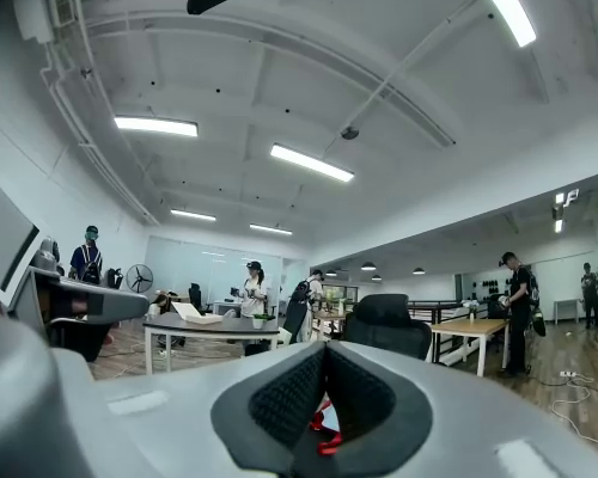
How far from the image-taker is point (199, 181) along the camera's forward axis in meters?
4.462

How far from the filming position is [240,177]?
428.5 centimetres

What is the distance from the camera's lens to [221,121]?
8.862 ft

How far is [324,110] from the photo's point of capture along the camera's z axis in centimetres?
235.1

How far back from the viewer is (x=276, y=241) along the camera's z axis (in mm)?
6218

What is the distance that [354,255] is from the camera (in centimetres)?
418.5

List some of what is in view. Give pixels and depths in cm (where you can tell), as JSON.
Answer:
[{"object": "bag", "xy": [325, 424]}, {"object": "chair", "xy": [384, 318], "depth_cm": 83.9}]

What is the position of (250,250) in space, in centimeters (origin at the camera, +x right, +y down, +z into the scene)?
(-158.5, 36.1, 588.9)

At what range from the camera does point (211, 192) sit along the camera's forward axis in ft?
16.180

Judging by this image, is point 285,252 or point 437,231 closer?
point 437,231

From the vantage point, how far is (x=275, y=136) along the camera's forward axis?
117.84 inches

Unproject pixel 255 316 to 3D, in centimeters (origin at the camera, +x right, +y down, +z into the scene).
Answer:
(-44.2, 74.7, 168.1)

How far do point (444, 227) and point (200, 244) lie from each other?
615.2 centimetres

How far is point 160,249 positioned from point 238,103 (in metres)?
4.833

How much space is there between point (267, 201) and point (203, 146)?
7.685 ft

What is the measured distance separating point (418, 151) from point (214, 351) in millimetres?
4995

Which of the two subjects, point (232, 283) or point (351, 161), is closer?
point (351, 161)

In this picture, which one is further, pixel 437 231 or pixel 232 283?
pixel 232 283
